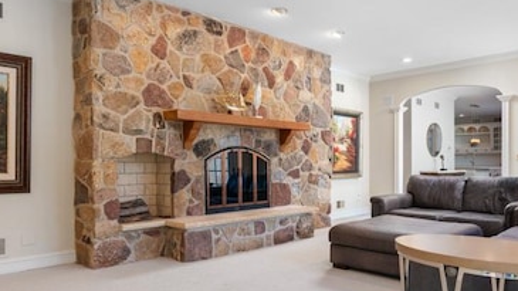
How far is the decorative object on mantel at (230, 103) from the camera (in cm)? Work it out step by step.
Endpoints: (214, 102), (245, 101)
Physical size ≈ 37.5 cm
Apparent size = sqrt((245 - 214)^2 + (102 - 101)^2) = 31 px
Focal length ≈ 440 px
Depth = focal length * physical size / apparent size = 440 * 37.5 / 31 = 532.3 cm
